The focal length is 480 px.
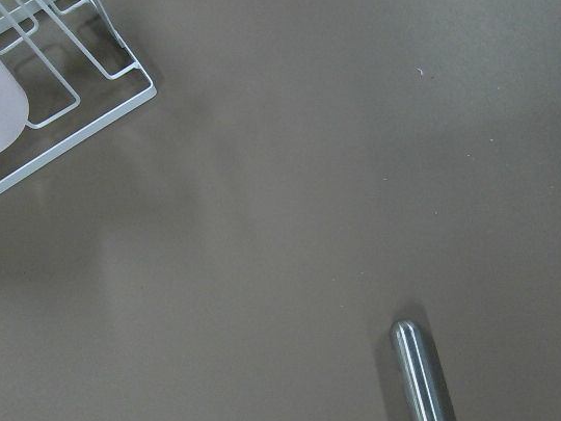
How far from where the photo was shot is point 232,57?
0.421 metres

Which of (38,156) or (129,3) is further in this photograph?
(129,3)

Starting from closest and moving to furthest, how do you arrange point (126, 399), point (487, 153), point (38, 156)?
point (126, 399) < point (38, 156) < point (487, 153)

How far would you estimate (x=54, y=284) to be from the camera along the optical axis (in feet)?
1.212

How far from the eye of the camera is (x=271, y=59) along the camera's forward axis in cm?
42.1

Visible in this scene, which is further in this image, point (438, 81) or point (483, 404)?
point (438, 81)

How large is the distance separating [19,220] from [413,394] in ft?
1.079

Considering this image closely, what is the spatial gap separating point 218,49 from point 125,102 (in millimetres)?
92

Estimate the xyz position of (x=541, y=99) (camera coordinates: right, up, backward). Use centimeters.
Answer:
(22.7, 9.7, -42.0)

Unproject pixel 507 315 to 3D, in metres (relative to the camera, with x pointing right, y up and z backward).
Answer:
(0.177, -0.082, -0.374)

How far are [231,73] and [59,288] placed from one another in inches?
8.78

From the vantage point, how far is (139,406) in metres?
0.350

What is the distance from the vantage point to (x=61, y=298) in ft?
1.204

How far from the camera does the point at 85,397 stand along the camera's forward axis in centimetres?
35.1

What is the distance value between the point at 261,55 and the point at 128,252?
201mm

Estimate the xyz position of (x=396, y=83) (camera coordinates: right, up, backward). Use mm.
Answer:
(100, 110, -420)

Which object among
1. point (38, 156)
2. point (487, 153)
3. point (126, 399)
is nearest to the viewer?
point (126, 399)

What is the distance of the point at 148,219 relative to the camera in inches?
15.11

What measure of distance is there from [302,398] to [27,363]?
0.205m

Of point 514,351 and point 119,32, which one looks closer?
point 514,351

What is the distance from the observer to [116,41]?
0.418 m

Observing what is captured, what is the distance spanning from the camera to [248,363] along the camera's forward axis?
360mm

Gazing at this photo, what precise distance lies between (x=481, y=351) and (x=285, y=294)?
15.6cm
